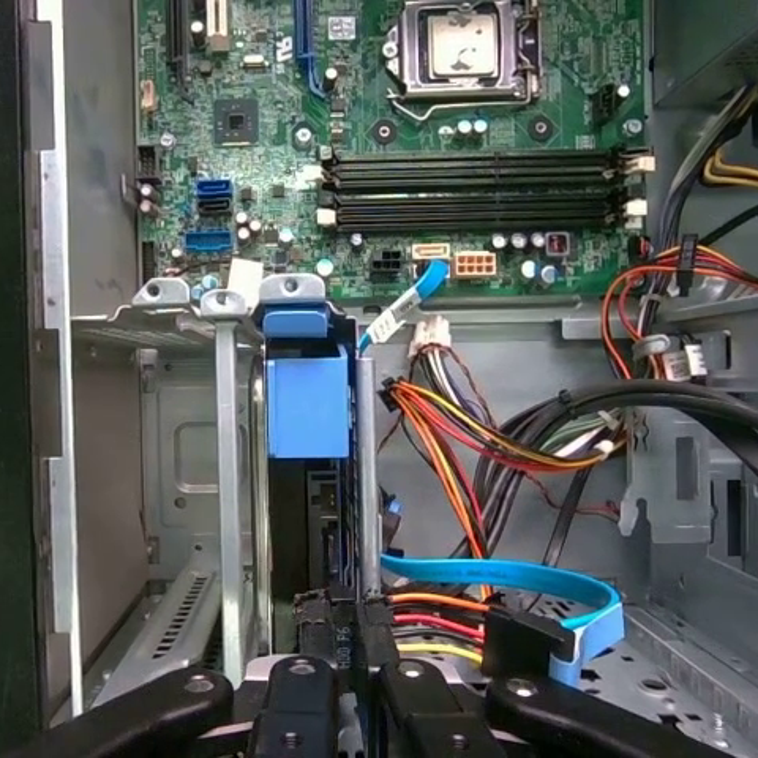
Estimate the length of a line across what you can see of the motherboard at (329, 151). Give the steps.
True span ≈ 24.2 cm
Opposite edges: (139, 151), (645, 151)
Span in the image = 645 − 139 = 506 px
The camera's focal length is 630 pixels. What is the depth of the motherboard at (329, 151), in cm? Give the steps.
Distance = focal length × true span ÷ span in the image = 630 × 24.2 ÷ 506 = 30.1 cm
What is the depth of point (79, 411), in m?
0.231
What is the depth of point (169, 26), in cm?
30.7
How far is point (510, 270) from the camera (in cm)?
30.5
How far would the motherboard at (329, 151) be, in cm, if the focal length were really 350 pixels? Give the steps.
Distance = focal length × true span ÷ span in the image = 350 × 24.2 ÷ 506 = 16.7 cm
